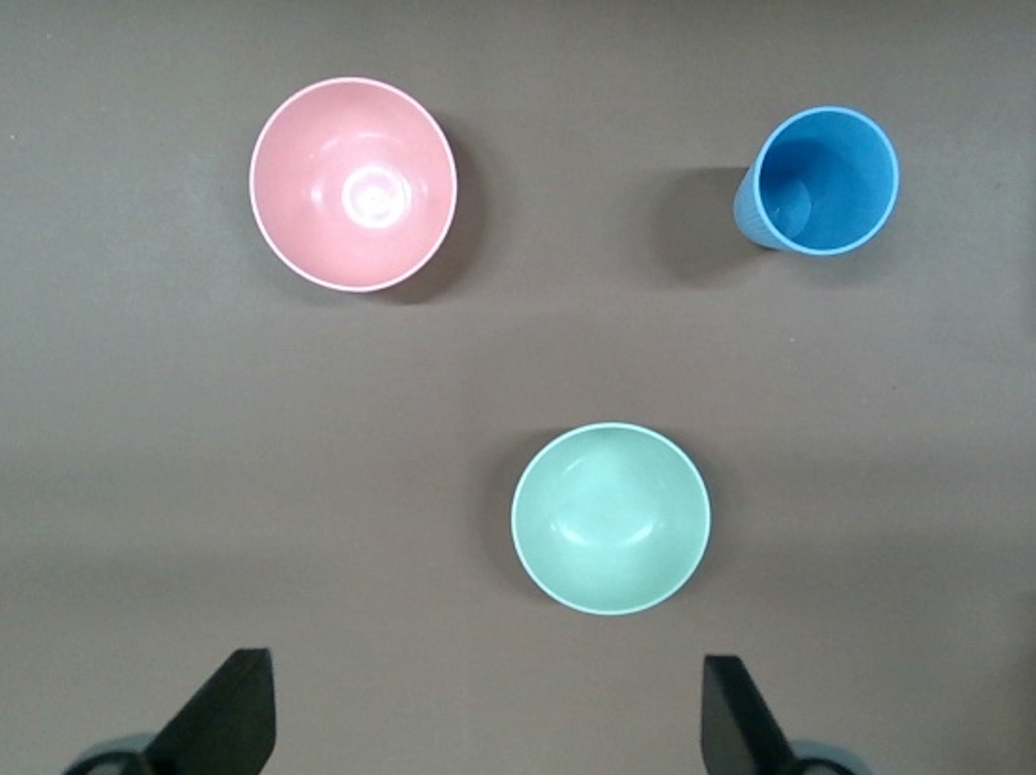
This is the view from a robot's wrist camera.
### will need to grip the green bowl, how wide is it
about 13.9 cm

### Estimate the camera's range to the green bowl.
about 54.8 cm

